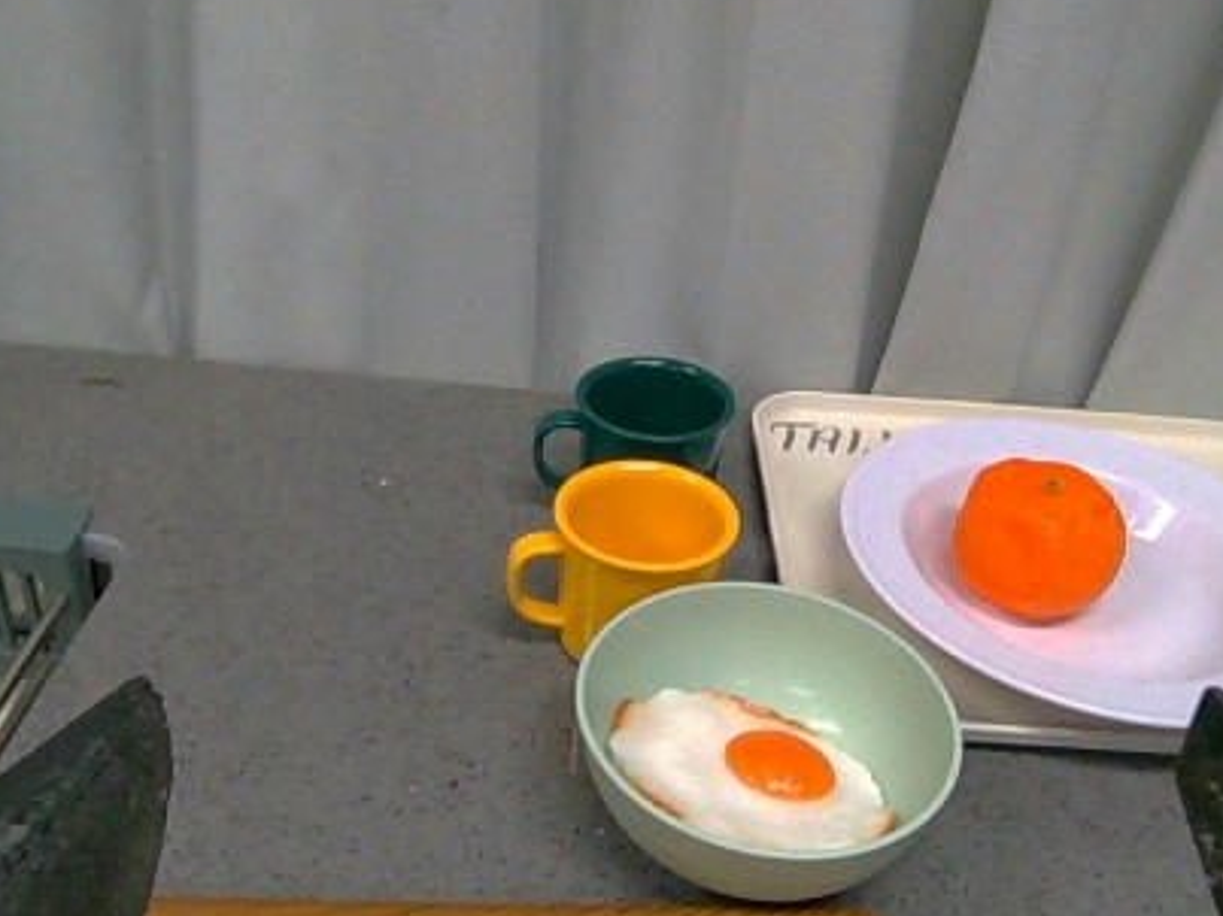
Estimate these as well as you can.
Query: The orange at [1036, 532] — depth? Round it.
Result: Close to 53 cm.
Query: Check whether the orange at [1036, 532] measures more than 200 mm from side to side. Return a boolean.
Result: false
